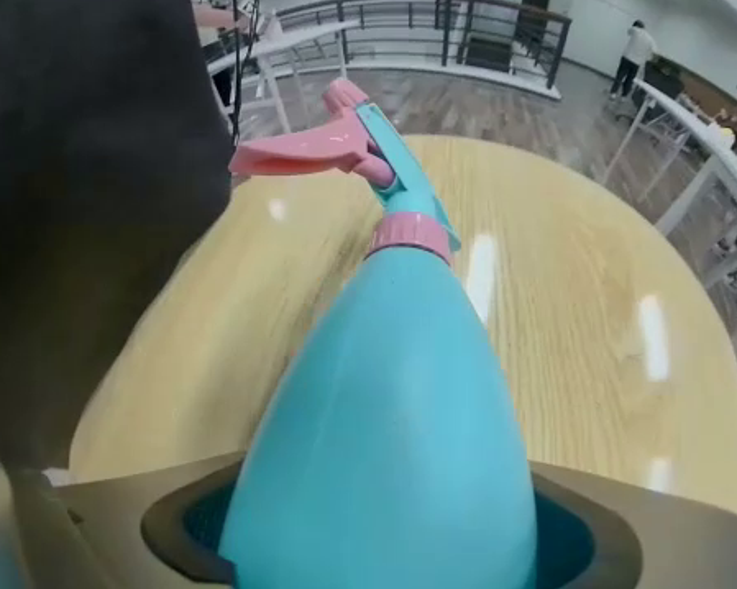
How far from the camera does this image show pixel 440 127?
190.0 cm

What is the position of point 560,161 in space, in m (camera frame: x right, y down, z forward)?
(1.508, -1.118, 1.604)

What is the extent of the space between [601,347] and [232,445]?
0.936ft

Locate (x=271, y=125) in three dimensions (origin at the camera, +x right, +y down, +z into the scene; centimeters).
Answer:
(-97.5, -173.0, 225.1)

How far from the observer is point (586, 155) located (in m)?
1.68

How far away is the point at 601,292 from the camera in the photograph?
0.17m

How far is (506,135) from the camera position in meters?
1.80

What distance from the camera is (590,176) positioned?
1.51 metres

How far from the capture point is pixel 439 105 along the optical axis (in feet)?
7.06

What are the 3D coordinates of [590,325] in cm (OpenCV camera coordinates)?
(17.7, 2.0, 15.7)

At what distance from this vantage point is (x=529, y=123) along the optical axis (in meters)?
1.94

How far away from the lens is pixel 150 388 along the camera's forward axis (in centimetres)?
16.6

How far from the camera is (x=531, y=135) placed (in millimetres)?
1809
